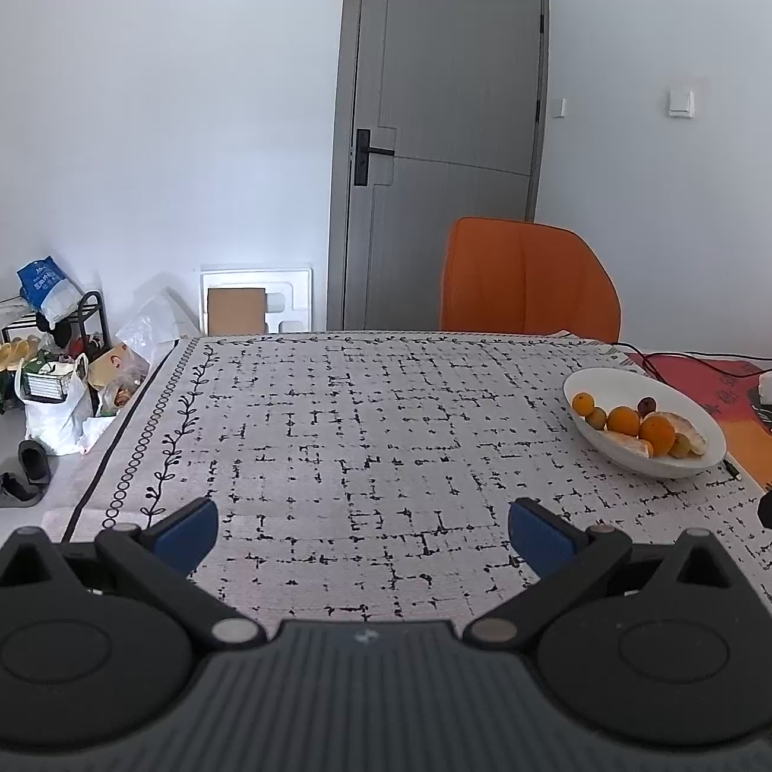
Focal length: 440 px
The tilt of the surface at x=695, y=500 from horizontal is 0°.
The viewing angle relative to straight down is 62°.
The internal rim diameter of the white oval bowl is 8 in.
